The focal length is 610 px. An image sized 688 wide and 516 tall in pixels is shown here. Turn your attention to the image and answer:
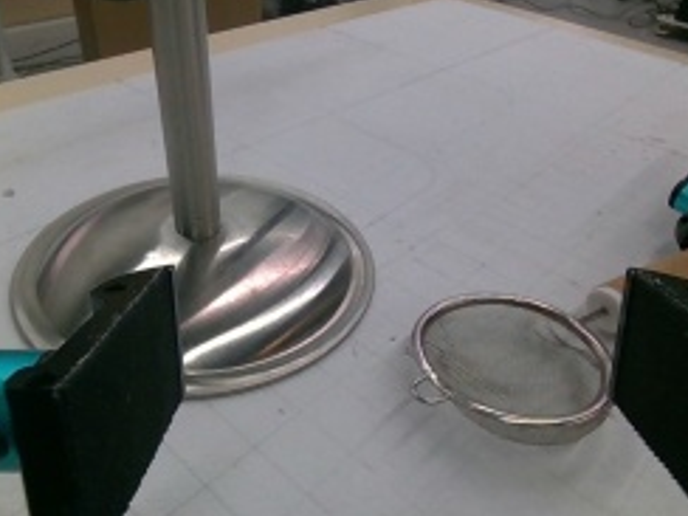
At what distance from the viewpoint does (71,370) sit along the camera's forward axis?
2.75 inches

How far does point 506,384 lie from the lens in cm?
22.3

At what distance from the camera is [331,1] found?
2.32m

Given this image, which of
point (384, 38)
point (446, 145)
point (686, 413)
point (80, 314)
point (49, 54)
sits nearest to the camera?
point (686, 413)

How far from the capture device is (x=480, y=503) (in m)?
0.18

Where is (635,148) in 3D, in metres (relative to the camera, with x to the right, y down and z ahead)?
(0.187, -0.070, 0.394)

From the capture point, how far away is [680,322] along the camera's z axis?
8.4 centimetres

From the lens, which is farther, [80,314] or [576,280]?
[576,280]

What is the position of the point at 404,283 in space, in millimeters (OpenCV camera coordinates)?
(26, 11, 266)

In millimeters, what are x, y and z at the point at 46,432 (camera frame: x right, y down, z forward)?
(-33, 19, 67)

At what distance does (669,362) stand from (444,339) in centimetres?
15.4

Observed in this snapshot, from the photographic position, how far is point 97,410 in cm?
7.5

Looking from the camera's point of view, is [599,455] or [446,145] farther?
[446,145]

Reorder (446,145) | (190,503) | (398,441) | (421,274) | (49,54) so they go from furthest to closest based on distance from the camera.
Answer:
(49,54)
(446,145)
(421,274)
(398,441)
(190,503)

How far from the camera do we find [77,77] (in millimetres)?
422

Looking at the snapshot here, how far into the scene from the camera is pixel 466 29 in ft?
1.89

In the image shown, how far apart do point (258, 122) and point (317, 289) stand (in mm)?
169

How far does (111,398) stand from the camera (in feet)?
0.26

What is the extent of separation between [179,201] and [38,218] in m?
0.09

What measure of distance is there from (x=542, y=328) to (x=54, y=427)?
21.4cm

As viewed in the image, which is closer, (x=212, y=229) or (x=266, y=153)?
(x=212, y=229)

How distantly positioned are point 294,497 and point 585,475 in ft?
0.31

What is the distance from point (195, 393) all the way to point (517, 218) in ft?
0.62
